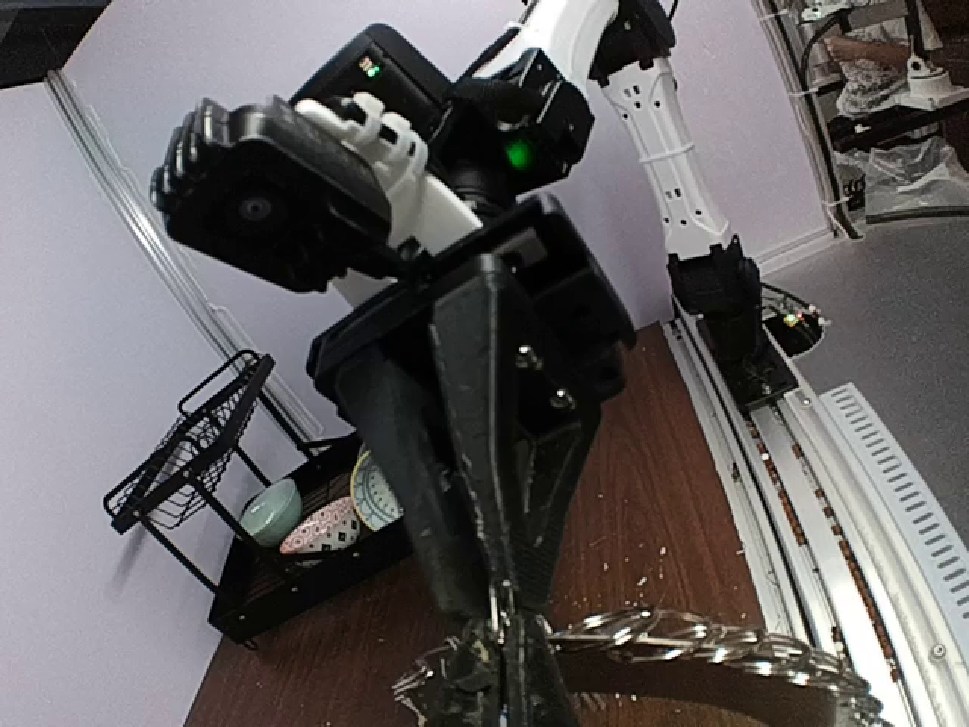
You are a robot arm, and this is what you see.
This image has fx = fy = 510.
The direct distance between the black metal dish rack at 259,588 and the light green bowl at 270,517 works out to 11 cm.
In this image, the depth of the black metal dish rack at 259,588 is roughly 63 cm.
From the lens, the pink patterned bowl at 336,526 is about 55 cm away.
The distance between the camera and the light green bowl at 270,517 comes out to 65 cm.
